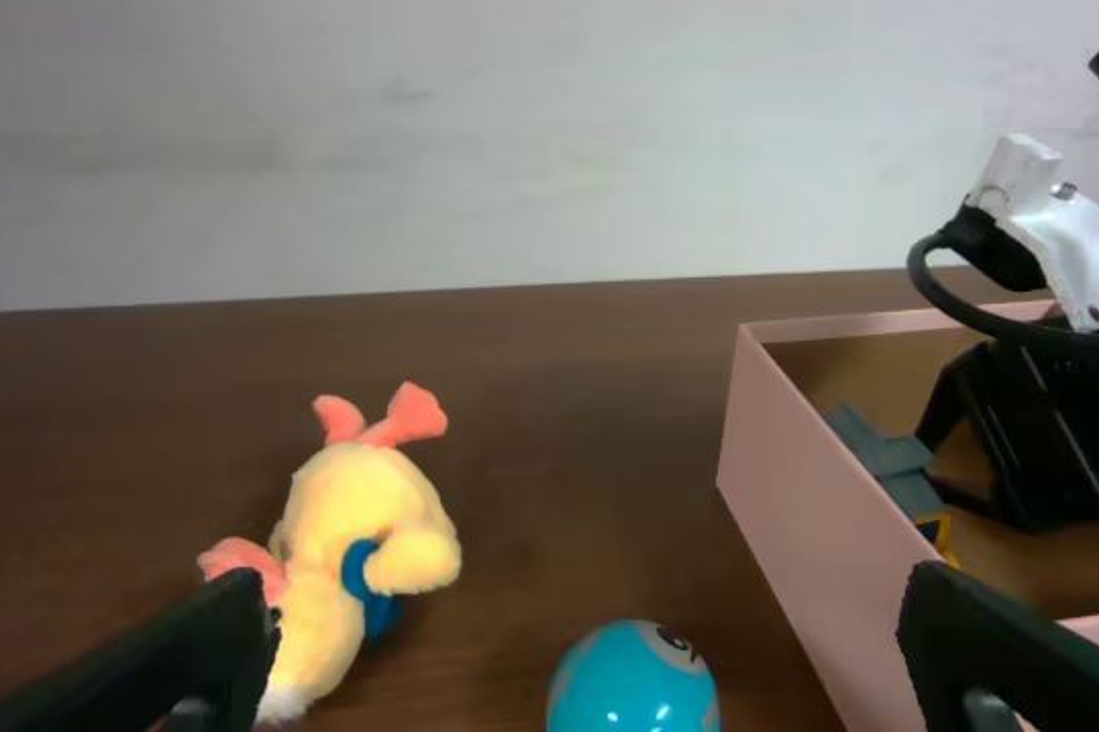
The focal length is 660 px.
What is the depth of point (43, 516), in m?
0.350
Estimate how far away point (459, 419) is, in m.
0.435
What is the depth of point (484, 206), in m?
0.592
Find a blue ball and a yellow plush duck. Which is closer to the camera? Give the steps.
Blue ball: pixel (635, 682), depth ≈ 20.7 cm
Yellow plush duck: pixel (361, 539), depth ≈ 26.8 cm
Compare the depths: 20.7 < 26.8
Answer: blue ball
